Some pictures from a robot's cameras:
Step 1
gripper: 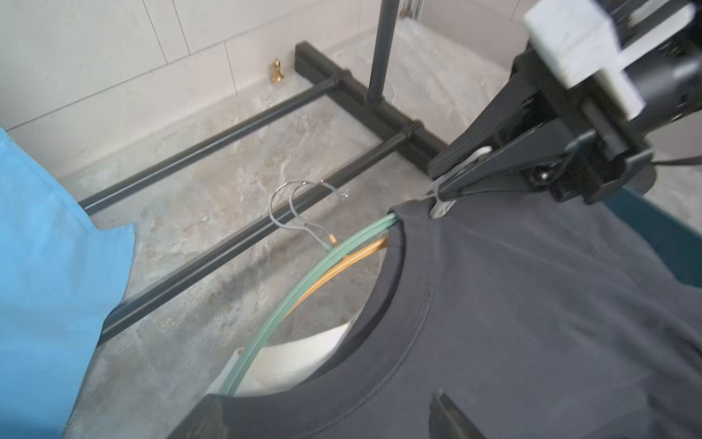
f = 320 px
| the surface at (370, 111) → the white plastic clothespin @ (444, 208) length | 10.7 in |
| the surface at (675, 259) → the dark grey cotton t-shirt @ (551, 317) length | 10.9 in |
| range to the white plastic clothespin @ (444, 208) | 10.4 in |
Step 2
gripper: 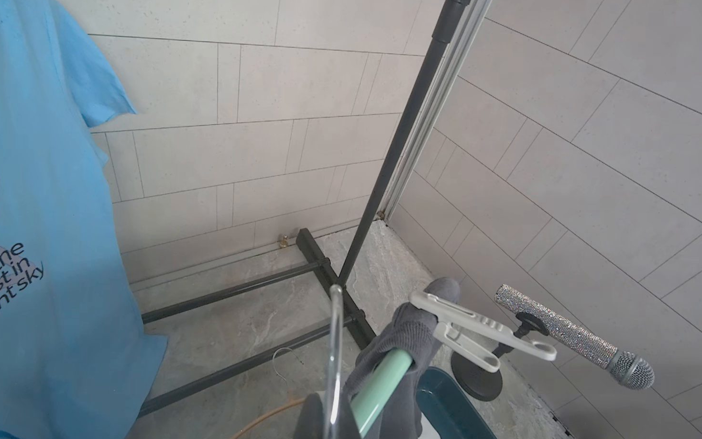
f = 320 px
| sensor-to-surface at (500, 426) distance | 26.4 in |
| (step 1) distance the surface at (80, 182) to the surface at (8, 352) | 9.4 in |
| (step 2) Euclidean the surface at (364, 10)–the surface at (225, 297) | 23.4 in |
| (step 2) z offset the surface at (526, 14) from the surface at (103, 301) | 8.2 in |
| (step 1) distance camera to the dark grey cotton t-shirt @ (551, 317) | 8.7 in |
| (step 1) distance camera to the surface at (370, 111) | 19.3 in |
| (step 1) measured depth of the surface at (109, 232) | 14.2 in |
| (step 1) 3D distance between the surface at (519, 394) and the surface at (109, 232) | 16.9 in |
